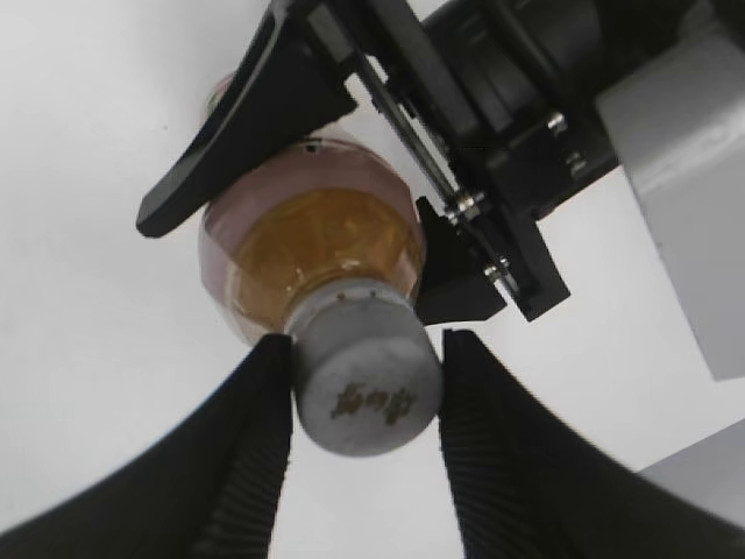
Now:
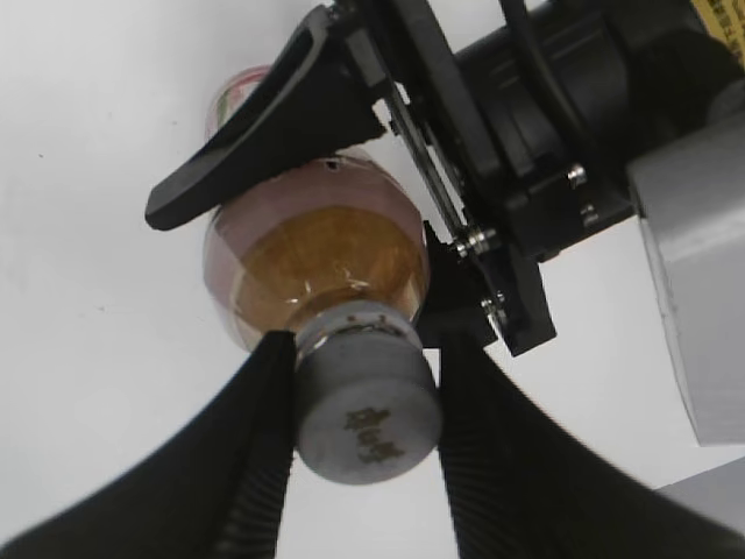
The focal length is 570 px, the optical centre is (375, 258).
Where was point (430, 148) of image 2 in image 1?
[414, 121]
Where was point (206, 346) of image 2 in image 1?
[232, 349]
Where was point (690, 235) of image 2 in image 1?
[663, 163]
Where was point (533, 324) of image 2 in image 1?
[544, 286]
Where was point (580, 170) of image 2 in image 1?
[559, 118]
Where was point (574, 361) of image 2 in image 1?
[605, 323]
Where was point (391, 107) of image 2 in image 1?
[366, 83]
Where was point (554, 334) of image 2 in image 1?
[568, 294]
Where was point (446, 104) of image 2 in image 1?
[415, 69]
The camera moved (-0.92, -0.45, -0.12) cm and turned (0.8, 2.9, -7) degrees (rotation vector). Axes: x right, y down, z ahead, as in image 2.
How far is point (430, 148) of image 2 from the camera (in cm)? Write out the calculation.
Match in image 1: (414, 121)
Lens distortion: small
With the camera's turn undone = (414, 121) rotated by (-0.8, -2.9, 7) degrees = (401, 134)
Disparity in x = 401 - 430 = -29 px
Pixels from centre = 401 - 375 = 26 px
Depth = (focal length × move right - pixels from centre × move ahead) / disparity = (570 × (-0.92) - 26 × (-0.12)) / (-29) = (-524.4 - (-3.12)) / (-29) = -521.28 / (-29) = 18.0 cm
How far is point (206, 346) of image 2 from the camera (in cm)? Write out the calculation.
Match in image 1: (232, 349)
Lens distortion: small
With the camera's turn undone = (232, 349) rotated by (-0.8, -2.9, 7) degrees = (190, 338)
Disparity in x = 190 - 206 = -16 px
Pixels from centre = 190 - 375 = -185 px
Depth = (focal length × move right - pixels from centre × move ahead) / disparity = (570 × (-0.92) - (-185) × (-0.12)) / (-16) = (-524.4 - 22.2) / (-16) = -546.6 / (-16) = 34.2 cm
